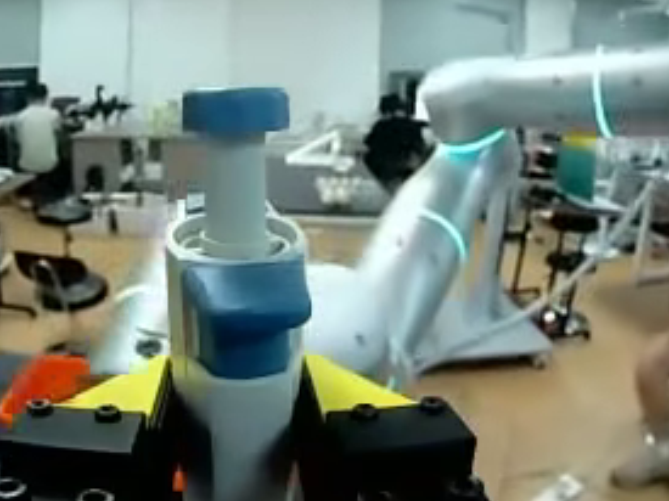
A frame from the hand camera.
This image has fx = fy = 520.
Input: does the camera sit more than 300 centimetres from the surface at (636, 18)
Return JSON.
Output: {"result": true}
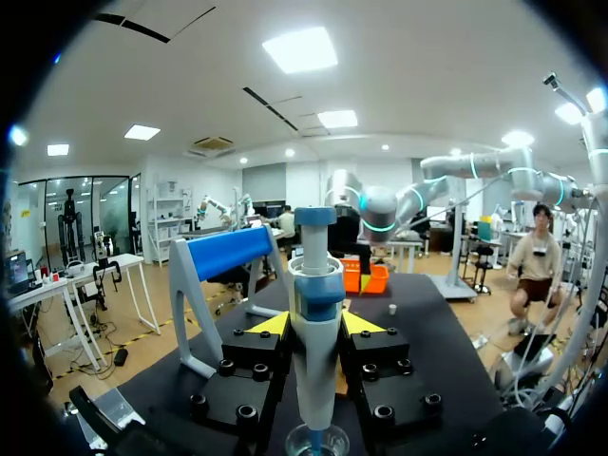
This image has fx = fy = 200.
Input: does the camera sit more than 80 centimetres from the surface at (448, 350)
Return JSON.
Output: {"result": false}
